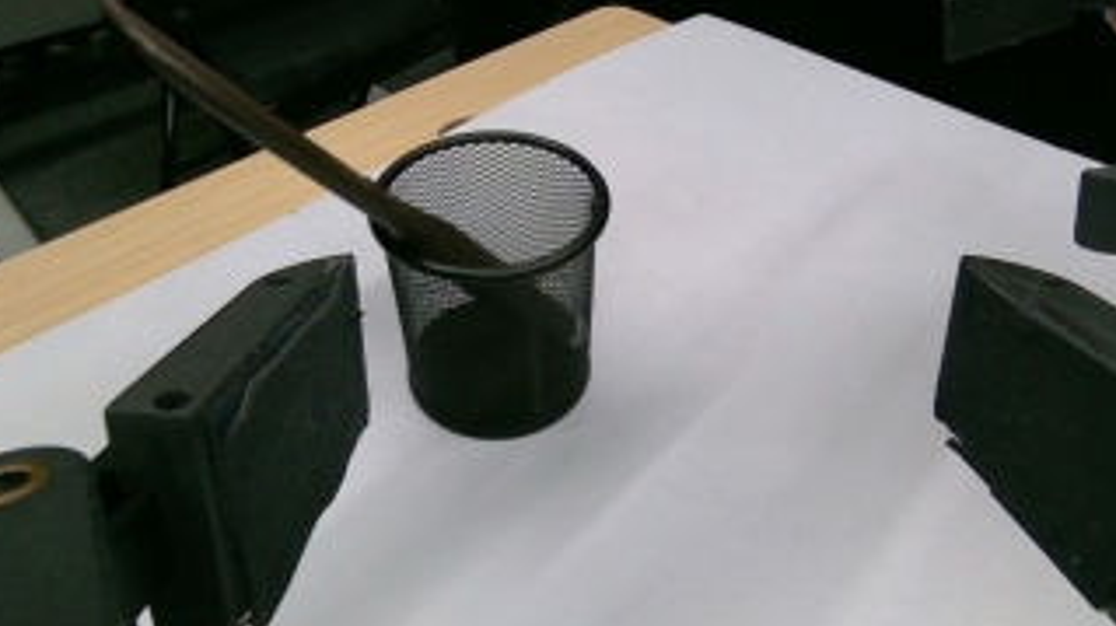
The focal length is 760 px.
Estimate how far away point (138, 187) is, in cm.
148.5
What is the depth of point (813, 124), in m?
0.53
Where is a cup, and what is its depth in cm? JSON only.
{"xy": [495, 323], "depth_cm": 27.6}
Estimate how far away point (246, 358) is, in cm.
7.5
